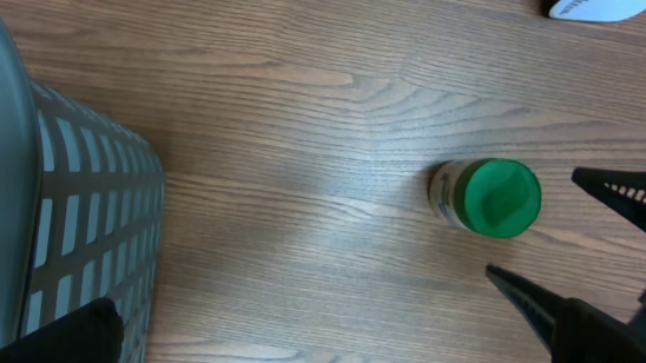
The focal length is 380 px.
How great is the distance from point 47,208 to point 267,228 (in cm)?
24.7

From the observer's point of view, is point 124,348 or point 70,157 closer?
point 70,157

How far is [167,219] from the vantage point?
375mm

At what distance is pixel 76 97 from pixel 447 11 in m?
0.375

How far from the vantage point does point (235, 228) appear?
0.380 m

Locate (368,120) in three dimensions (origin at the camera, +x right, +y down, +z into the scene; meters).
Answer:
(0.045, -0.061, 0.386)

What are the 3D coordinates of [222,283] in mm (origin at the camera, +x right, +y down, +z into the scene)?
(-101, 103, 382)

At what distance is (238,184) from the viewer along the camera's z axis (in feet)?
1.243

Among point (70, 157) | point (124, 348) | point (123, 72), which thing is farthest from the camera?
point (123, 72)

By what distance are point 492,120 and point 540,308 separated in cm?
22.4

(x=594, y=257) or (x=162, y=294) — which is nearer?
(x=162, y=294)

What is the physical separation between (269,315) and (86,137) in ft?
0.863

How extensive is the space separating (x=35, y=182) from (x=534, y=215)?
1.081ft

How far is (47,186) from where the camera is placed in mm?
142

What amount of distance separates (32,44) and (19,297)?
35.6 cm

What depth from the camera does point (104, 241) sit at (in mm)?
208

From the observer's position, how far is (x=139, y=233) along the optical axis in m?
0.278

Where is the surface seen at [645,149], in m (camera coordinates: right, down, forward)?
(0.342, -0.034, 0.408)

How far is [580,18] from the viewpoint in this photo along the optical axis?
1.269 ft

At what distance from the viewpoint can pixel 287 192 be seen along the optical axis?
0.383m

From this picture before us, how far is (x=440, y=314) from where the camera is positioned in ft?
1.310

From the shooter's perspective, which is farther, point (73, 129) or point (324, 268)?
point (324, 268)

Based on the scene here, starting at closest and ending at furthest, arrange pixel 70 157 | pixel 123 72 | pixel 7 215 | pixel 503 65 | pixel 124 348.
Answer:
pixel 7 215 < pixel 70 157 < pixel 124 348 < pixel 123 72 < pixel 503 65
